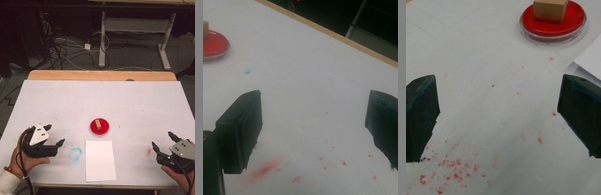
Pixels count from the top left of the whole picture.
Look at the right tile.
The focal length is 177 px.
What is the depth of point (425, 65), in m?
0.231
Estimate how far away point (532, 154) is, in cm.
14.5
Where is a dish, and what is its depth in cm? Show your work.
Location: (546, 28)
Edges: (521, 26), (585, 19)
Span in pixels = √((585 - 521)² + (26 - 19)²) = 64 px
Actual span ≈ 7.6 cm
Distance = focal length · actual span / span in pixels = 177 · 7.6 / 64 = 21.0 cm
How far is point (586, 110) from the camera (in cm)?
8.5
